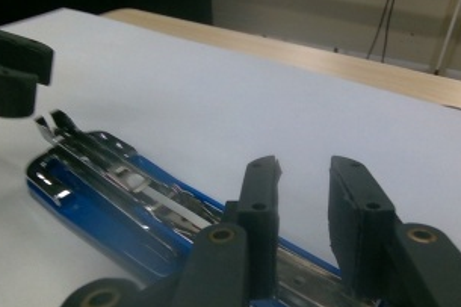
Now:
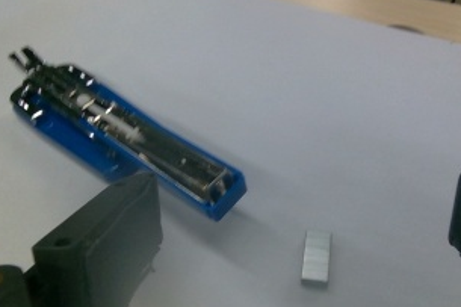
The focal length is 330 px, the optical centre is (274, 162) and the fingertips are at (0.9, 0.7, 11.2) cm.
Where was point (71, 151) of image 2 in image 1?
[109, 246]
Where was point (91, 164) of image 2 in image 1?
[134, 264]
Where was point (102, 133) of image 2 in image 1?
[168, 227]
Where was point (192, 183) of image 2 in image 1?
out of view
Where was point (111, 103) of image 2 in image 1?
[170, 186]
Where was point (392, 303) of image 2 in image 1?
out of view
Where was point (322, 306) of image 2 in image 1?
out of view
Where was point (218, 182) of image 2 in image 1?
out of view
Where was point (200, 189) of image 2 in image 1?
out of view
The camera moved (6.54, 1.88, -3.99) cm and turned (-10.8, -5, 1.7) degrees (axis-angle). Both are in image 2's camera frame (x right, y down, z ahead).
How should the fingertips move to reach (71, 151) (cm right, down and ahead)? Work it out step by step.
In image 1: (109, 246)
Lens distortion: small
Without the rotation = (109, 246) rotated by (10.8, 5, -1.7) degrees = (149, 184)
Shift in x = 149 - 71 = 78 px
Pixels from centre = 149 - 274 = -125 px
Depth = (focal length × move right - pixels from centre × move ahead) / shift = (330 × 6.54 - (-125) × (-3.99)) / 78 = (2158.2 - 498.75) / 78 = 1659.45 / 78 = 21.3 cm
Right of the camera = (x - centre x) × depth / focal length = (71 - 274) × 21.3 / 330 = -13.1 cm
Down from the camera = (y - centre y) × depth / focal length = (151 - 162) × 21.3 / 330 = -0.7 cm
Offset = (right, down, depth) - fingertips = (-13.1, -0.7, 21.3) - (0.9, 0.7, 11.2) = (-14.0, -1.4, 10.1) cm
Between the fingers? no
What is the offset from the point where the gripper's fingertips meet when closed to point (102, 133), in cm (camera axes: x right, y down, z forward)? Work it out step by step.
In image 1: (168, 227)
Lens distortion: small
Without the rotation = (168, 227) rotated by (10.8, 5, -1.7) degrees = (202, 166)
Shift in x = 202 - 102 = 100 px
Pixels from centre = 202 - 274 = -72 px
Depth = (focal length × move right - pixels from centre × move ahead) / shift = (330 × 6.54 - (-72) × (-3.99)) / 100 = (2158.2 - 287.28) / 100 = 1870.92 / 100 = 18.7 cm
Right of the camera ≈ -9.9 cm
Down from the camera ≈ -1.6 cm
Offset = (right, down, depth) - fingertips = (-9.9, -1.6, 18.7) - (0.9, 0.7, 11.2) = (-10.8, -2.3, 7.5) cm
Between the fingers? no
